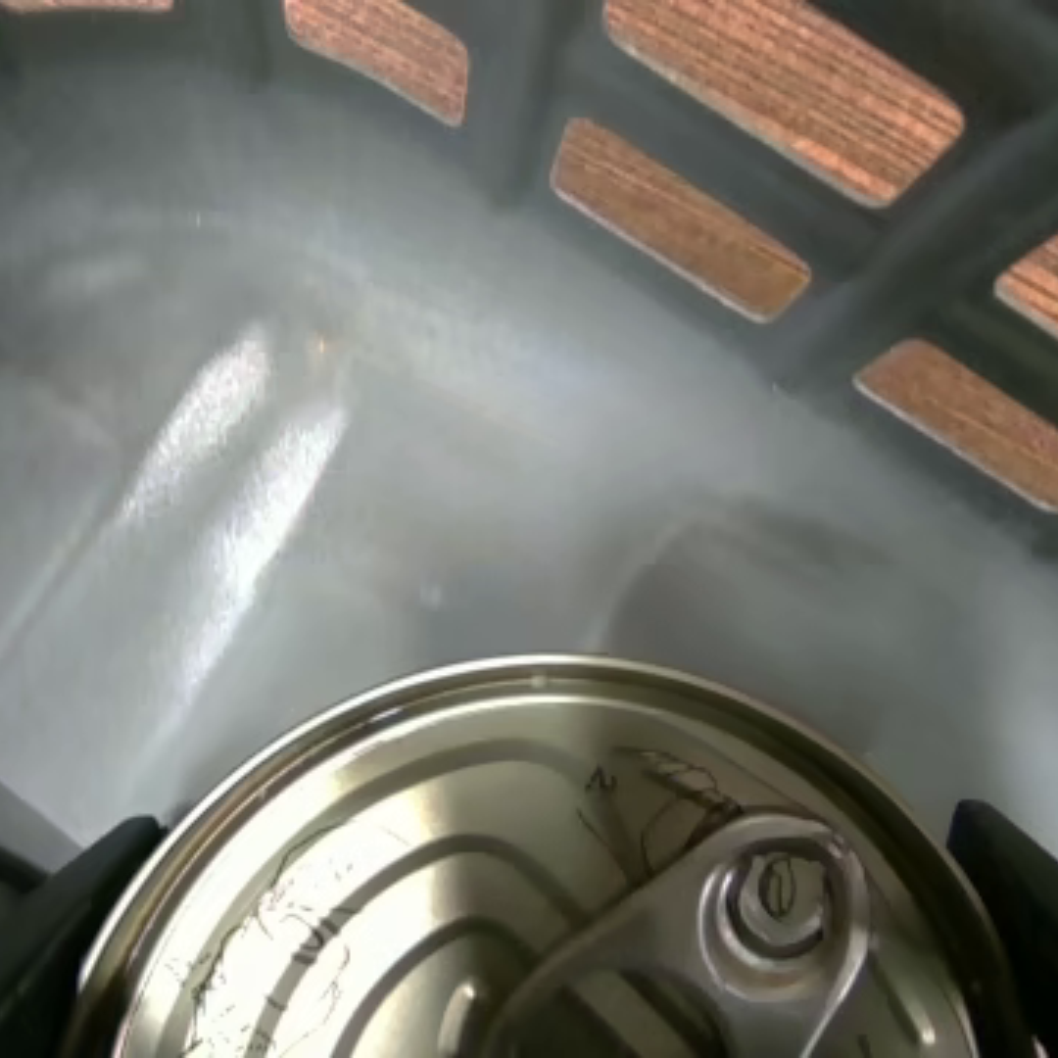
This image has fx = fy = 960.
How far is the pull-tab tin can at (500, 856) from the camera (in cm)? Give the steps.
True size ~ 6.5 cm
Edges: (157, 856), (944, 856)
Size in pixels = 944 - 157 = 787 px
Distance = focal length * true size / size in pixels = 960 * 6.5 / 787 = 7.9 cm
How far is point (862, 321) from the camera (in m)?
0.08
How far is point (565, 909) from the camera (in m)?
0.07
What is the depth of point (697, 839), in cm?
7.6
